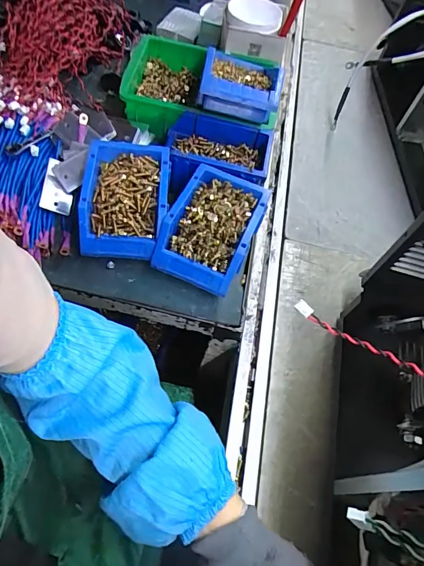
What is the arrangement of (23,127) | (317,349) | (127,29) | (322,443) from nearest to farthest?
1. (322,443)
2. (317,349)
3. (23,127)
4. (127,29)

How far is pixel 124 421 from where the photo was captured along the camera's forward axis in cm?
31.7

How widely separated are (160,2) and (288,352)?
31.17 inches

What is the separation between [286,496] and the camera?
42.0 cm

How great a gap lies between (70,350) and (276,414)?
0.878 ft

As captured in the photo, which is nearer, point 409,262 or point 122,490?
point 122,490

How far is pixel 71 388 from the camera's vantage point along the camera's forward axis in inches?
11.80

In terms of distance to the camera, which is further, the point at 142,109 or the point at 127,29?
the point at 127,29

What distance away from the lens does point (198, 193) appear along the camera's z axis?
508 mm

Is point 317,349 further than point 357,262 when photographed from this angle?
No

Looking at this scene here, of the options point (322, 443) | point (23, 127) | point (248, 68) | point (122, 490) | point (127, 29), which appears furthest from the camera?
point (127, 29)

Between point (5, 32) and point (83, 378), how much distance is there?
2.009 feet

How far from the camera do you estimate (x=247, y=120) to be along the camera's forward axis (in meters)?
0.578

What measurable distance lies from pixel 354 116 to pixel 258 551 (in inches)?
27.54

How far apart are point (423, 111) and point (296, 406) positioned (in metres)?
0.587

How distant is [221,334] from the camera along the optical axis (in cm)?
50.1

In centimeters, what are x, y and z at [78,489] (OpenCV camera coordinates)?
(-15.1, 23.4, 42.7)

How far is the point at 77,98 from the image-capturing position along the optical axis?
25.52 inches

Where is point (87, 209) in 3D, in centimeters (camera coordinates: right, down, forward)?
(-15.5, -9.1, 47.4)

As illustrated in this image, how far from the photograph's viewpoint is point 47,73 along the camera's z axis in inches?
23.22

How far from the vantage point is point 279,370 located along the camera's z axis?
0.487m

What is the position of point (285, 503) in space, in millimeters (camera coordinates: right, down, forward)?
(80, 240, 417)

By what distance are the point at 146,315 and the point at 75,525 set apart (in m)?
0.255
